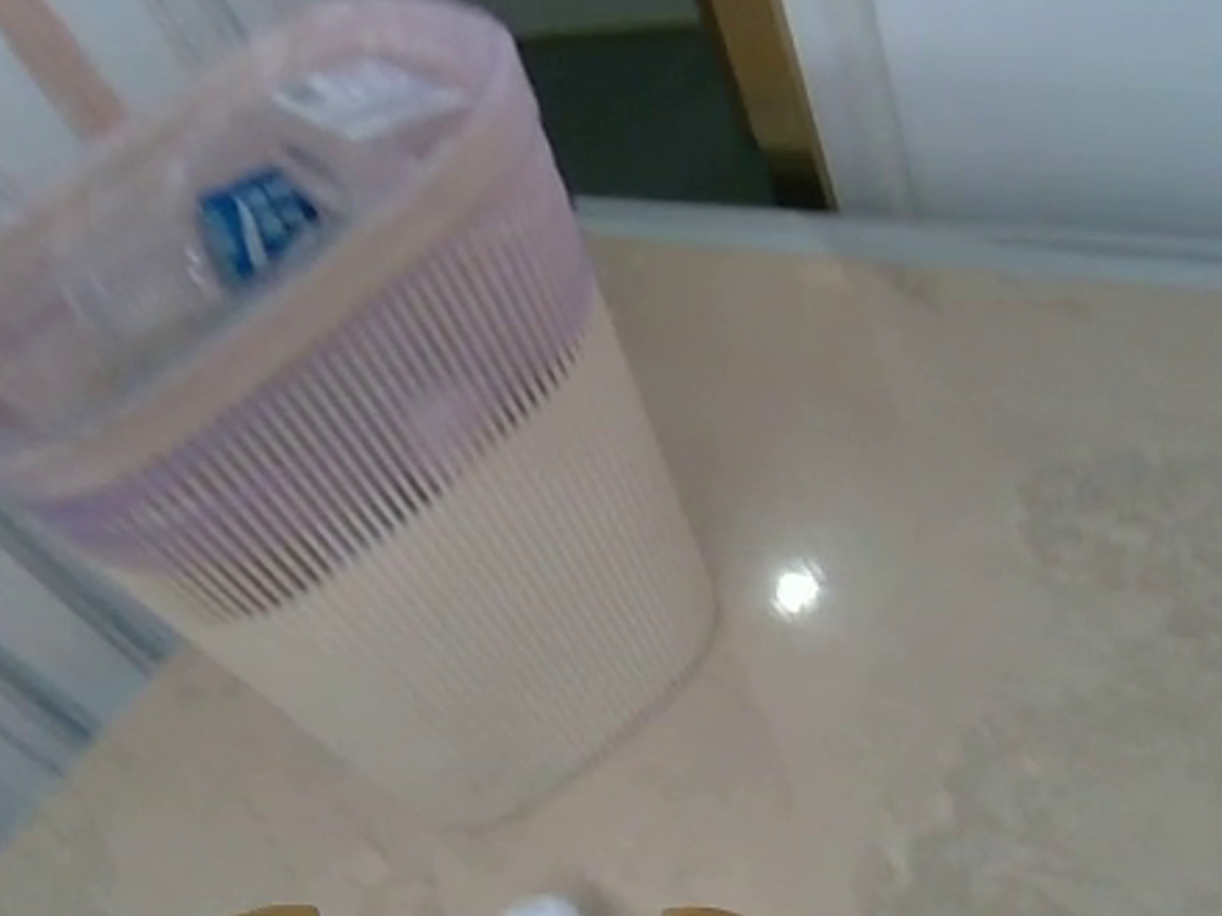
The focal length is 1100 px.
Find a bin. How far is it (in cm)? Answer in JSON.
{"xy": [413, 513], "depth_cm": 39.4}
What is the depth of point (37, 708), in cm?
77.5
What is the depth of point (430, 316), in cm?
35.8
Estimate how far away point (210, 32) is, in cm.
72.4
